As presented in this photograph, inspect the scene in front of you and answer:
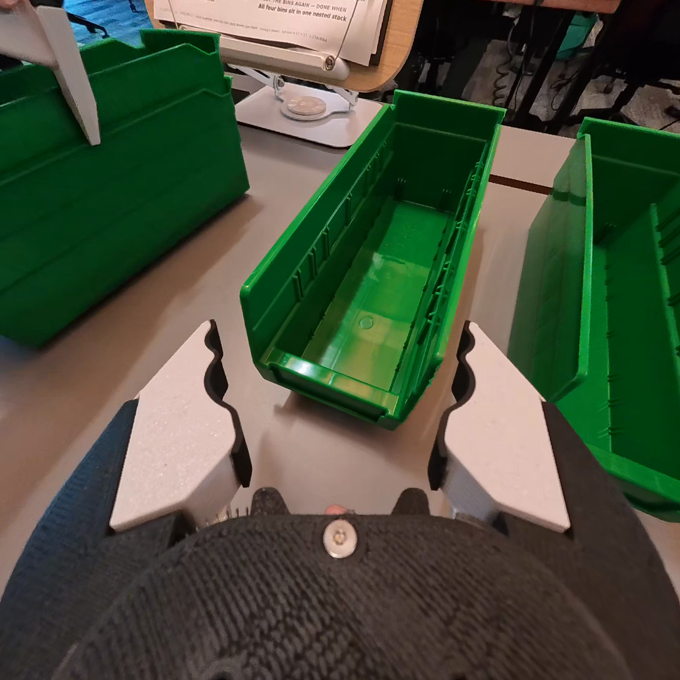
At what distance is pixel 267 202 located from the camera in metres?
0.349

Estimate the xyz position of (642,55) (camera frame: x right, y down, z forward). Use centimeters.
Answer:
(135.4, -127.6, 127.8)

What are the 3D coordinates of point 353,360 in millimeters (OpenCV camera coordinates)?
(11, 17, 238)

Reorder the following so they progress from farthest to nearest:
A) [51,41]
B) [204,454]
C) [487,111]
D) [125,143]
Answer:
1. [487,111]
2. [125,143]
3. [51,41]
4. [204,454]

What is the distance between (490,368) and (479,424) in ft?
0.088

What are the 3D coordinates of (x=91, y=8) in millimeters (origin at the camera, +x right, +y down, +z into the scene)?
(-2774, -3699, 3185)

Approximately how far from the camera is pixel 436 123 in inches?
11.10

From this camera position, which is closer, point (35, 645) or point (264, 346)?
point (35, 645)

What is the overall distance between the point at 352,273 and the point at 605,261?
0.270m

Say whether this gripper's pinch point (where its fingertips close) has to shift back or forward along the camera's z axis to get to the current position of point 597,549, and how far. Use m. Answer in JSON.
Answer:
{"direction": "back", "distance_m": 0.101}

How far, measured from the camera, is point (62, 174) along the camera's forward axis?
19.3 cm

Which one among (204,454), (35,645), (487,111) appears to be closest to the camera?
(35,645)

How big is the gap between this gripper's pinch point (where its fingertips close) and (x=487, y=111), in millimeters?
260

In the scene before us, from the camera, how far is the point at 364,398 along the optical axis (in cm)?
16.9

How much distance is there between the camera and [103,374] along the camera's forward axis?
22.8cm

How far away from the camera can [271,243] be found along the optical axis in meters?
0.312

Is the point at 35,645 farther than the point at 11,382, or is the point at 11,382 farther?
the point at 11,382

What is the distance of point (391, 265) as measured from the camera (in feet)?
0.970

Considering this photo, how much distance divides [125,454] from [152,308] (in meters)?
0.236

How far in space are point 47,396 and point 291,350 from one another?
0.622 feet

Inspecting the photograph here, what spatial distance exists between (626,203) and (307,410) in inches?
14.41

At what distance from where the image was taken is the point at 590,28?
233.7 centimetres

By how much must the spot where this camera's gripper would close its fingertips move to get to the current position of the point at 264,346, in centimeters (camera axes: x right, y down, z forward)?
(-4.7, 1.9, 2.6)

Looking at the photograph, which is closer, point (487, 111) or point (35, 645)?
point (35, 645)

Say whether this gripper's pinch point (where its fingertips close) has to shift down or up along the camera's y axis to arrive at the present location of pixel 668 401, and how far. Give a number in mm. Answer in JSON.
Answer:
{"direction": "down", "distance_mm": 53}

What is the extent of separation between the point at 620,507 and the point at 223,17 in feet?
1.706

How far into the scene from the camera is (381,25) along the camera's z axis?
290 mm
